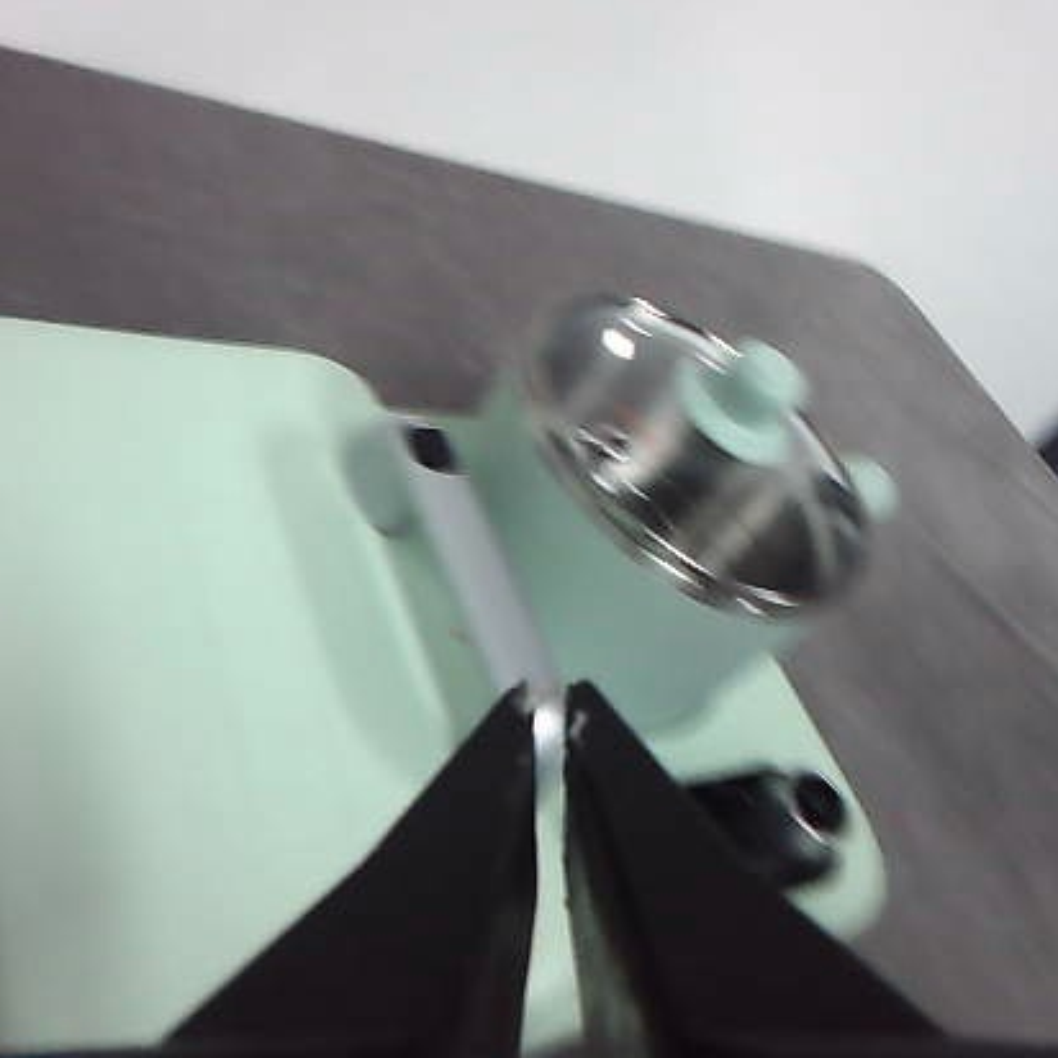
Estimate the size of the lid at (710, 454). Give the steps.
True span ≈ 14.9 cm
Edges: (544, 330), (856, 564)
Span in pixels = √((856 − 544)² + (564 − 330)²) = 390 px
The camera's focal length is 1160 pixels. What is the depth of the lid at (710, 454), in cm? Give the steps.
Depth = focal length × true span / span in pixels = 1160 × 14.9 / 390 = 44.3 cm
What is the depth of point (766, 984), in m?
0.07
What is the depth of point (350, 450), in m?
0.42
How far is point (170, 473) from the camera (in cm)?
37.2
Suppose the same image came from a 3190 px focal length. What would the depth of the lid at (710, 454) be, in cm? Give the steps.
Depth = focal length × true span / span in pixels = 3190 × 14.9 / 390 = 121.9 cm
